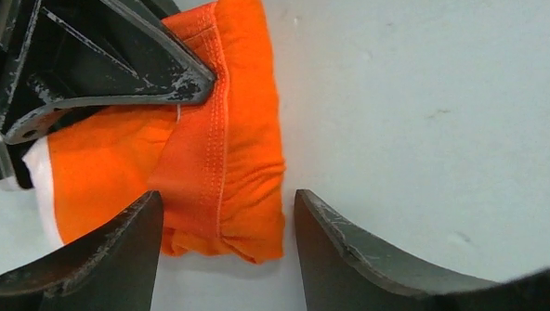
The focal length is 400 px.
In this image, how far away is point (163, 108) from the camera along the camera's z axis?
18.0cm

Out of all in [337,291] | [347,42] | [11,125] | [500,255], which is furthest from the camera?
[11,125]

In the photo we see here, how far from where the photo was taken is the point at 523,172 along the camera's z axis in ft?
0.38

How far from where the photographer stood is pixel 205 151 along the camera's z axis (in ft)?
0.50

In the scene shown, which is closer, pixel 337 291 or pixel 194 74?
pixel 337 291

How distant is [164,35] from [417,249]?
117 millimetres

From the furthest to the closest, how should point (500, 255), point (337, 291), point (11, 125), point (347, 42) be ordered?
point (11, 125) → point (347, 42) → point (500, 255) → point (337, 291)

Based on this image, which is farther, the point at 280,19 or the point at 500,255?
the point at 280,19

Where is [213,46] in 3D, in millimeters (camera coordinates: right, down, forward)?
(-24, -41, 150)

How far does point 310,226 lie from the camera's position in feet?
0.39

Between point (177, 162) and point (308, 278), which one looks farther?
point (177, 162)

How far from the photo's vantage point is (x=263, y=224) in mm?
151

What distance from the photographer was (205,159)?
151mm

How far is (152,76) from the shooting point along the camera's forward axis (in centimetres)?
15.9

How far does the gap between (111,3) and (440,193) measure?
135 mm

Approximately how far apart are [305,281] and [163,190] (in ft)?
0.23

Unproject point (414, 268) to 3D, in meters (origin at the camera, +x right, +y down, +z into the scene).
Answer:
(0.027, 0.022, 0.080)

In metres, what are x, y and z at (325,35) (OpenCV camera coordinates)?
(0.018, -0.044, 0.150)

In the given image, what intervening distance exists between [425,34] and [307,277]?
8.3cm

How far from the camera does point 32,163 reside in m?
0.21

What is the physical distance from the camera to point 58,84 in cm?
17.3

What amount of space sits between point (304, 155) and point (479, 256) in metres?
0.07
